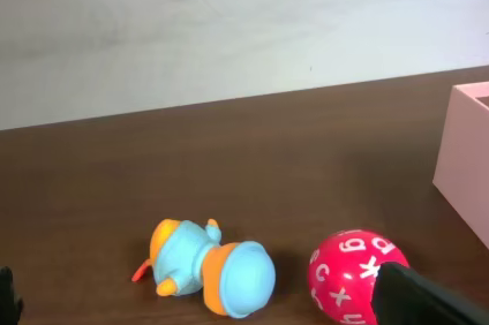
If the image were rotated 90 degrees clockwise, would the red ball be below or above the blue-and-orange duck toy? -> below
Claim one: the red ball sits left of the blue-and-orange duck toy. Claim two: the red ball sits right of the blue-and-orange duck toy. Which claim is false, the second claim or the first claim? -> the first claim
